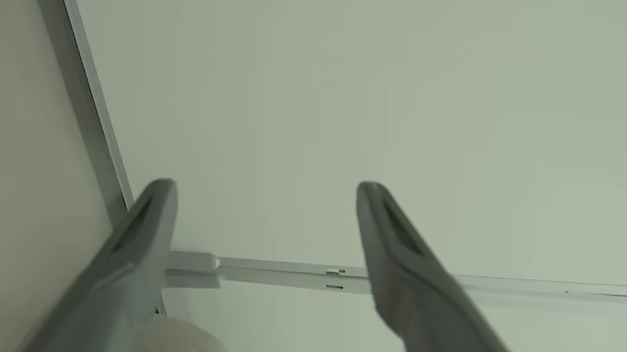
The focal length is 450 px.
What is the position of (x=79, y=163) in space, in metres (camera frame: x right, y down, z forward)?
(-0.436, -0.024, 0.792)

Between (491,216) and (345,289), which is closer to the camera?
(491,216)

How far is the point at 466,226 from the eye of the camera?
84.5 centimetres

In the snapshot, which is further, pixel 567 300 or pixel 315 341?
pixel 315 341

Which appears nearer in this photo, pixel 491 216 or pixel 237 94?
pixel 237 94

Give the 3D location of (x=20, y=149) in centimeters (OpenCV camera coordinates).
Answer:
(-44.6, -4.1, 63.1)

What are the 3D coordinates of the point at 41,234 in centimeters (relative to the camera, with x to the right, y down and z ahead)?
(-45.0, 9.9, 69.4)

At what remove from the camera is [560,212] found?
2.655ft

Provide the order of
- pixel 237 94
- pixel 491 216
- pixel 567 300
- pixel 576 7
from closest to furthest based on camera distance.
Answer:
pixel 576 7 → pixel 237 94 → pixel 491 216 → pixel 567 300

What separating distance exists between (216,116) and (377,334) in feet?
2.097

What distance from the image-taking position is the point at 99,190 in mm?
870

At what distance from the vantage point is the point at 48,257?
0.712 meters

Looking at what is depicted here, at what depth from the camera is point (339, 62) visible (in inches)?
26.58

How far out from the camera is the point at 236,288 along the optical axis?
3.276 ft

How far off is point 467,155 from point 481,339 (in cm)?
72.6

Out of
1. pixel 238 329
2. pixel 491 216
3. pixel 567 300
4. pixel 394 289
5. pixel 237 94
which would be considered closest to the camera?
pixel 394 289

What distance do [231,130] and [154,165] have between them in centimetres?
17.4

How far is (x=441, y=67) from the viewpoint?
26.41 inches

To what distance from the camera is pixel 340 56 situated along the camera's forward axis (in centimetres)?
67.0

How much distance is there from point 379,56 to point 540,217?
0.409 metres

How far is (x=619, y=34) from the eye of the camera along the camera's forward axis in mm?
622

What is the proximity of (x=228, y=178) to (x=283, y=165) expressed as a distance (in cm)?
10.7

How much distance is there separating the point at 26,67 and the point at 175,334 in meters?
0.480
